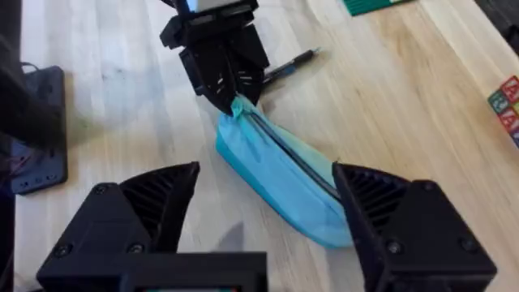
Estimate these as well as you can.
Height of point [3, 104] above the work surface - 0.104m
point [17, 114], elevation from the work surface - 0.079m
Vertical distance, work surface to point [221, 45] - 0.133m
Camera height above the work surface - 0.390m
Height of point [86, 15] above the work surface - 0.000m
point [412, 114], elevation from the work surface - 0.000m
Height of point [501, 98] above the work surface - 0.023m
